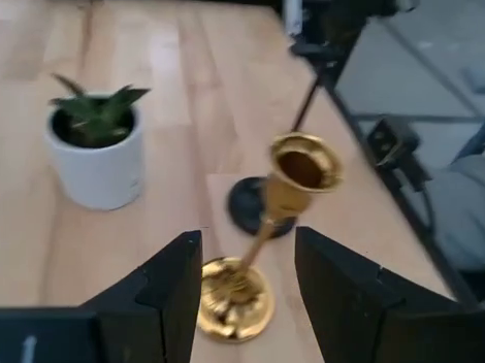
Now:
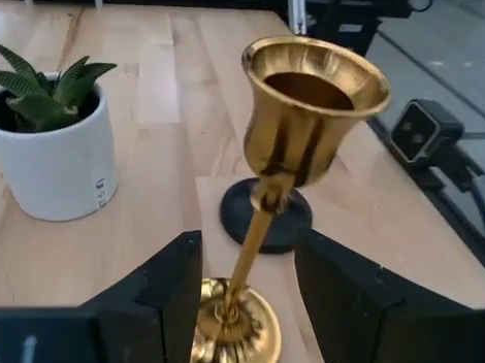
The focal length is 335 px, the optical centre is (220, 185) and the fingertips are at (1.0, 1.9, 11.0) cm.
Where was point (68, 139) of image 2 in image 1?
[116, 154]
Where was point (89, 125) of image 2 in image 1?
[131, 142]
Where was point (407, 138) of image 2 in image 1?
[377, 146]
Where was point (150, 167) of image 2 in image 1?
[168, 165]
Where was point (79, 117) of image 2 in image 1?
[124, 135]
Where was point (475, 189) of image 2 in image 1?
[425, 190]
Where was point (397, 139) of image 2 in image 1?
[371, 144]
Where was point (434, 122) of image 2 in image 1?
[397, 136]
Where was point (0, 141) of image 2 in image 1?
[65, 154]
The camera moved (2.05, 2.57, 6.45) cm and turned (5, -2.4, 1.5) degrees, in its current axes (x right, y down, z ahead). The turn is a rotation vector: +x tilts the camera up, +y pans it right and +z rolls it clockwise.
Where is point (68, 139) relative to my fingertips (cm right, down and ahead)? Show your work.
Same point in image 1: (116, 154)
Lens distortion: small
Without the rotation = (116, 154) rotated by (-5, 2.4, -1.5) degrees = (131, 186)
Parallax in x = 131 - 68 = 63 px
Pixels from centre = 131 - 220 = -89 px
Depth = (focal length * move right - pixels from centre * move ahead) / parallax = (335 * 2.05 - (-89) * 6.45) / 63 = (686.75 - (-574.05)) / 63 = 1260.8 / 63 = 20.0 cm
Right of the camera = (x - centre x) * depth / focal length = (68 - 220) * 20.0 / 335 = -9.1 cm
Down from the camera = (y - centre y) * depth / focal length = (139 - 185) * 20.0 / 335 = -2.7 cm
Offset = (right, down, depth) - fingertips = (-9.1, -2.7, 20.0) - (1.0, 1.9, 11.0) = (-10.1, -4.6, 9.0) cm
If I closed now, would that point be between the fingertips? no
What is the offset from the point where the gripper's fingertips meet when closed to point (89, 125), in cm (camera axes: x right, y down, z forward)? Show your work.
Same point in image 1: (131, 142)
Lens distortion: small
Without the rotation = (131, 142) rotated by (-5, 2.4, -1.5) degrees = (146, 174)
Parallax in x = 146 - 89 = 57 px
Pixels from centre = 146 - 220 = -74 px
Depth = (focal length * move right - pixels from centre * move ahead) / parallax = (335 * 2.05 - (-74) * 6.45) / 57 = (686.75 - (-477.3)) / 57 = 1164.05 / 57 = 20.4 cm
Right of the camera = (x - centre x) * depth / focal length = (89 - 220) * 20.4 / 335 = -8.0 cm
Down from the camera = (y - centre y) * depth / focal length = (125 - 185) * 20.4 / 335 = -3.7 cm
Offset = (right, down, depth) - fingertips = (-8.0, -3.7, 20.4) - (1.0, 1.9, 11.0) = (-9.0, -5.6, 9.4) cm
If I closed now, would that point be between the fingertips? no
